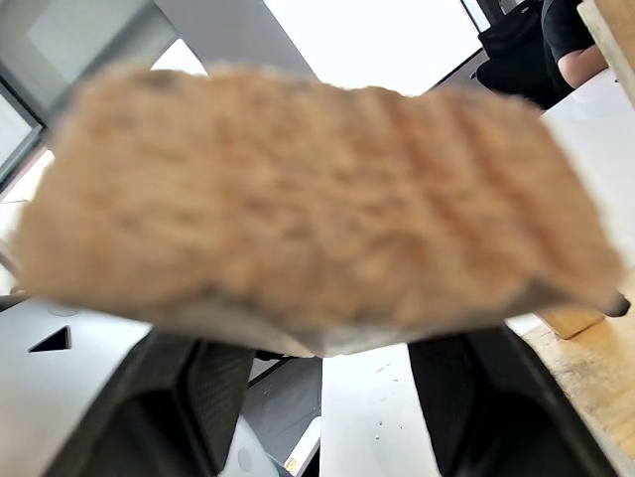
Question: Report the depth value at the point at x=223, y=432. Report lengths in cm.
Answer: 6.9 centimeters

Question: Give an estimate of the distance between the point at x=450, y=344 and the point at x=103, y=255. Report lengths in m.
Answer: 0.065 meters

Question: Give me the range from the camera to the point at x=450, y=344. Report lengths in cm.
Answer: 6.4 centimeters

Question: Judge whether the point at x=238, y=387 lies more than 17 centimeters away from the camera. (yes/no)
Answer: no

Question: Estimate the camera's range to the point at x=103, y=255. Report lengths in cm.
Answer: 4.2 centimeters

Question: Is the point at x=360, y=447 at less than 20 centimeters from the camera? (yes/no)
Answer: no

